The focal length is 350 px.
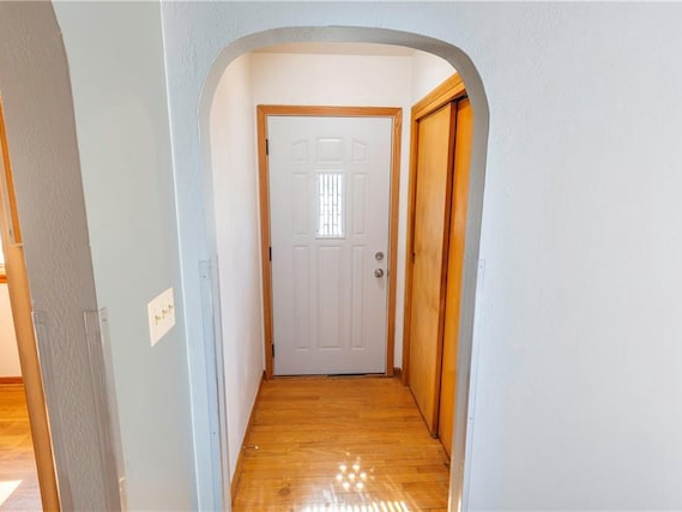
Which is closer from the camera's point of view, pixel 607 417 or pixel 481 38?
pixel 481 38

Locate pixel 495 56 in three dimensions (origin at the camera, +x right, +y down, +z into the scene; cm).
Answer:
(46, -59, 105)

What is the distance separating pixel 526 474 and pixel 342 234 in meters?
1.77

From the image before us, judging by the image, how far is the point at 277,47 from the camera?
7.42ft

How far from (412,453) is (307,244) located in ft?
4.96

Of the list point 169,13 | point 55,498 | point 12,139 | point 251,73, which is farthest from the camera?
point 251,73

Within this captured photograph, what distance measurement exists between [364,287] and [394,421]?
948 mm

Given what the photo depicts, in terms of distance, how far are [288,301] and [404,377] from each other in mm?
1064

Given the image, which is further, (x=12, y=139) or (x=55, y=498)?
(x=55, y=498)

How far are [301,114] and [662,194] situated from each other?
200 centimetres

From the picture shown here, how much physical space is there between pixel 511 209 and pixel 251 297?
1699 millimetres

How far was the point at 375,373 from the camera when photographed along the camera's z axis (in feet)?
9.33

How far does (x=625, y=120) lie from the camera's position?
1094mm

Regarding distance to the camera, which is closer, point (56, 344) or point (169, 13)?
point (56, 344)

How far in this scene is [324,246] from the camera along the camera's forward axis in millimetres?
2638

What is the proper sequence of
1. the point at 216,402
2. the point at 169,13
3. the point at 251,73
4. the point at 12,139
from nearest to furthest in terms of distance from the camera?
the point at 12,139 < the point at 169,13 < the point at 216,402 < the point at 251,73

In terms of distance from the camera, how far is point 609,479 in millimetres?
1317

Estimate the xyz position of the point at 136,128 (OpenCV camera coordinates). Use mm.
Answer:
(-504, -312, 867)

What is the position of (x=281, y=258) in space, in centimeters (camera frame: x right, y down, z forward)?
(-45, 2, 263)

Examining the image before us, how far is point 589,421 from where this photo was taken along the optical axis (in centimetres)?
128

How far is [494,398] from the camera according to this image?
125 centimetres

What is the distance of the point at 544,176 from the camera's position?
3.67 ft

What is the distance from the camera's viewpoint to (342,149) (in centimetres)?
251
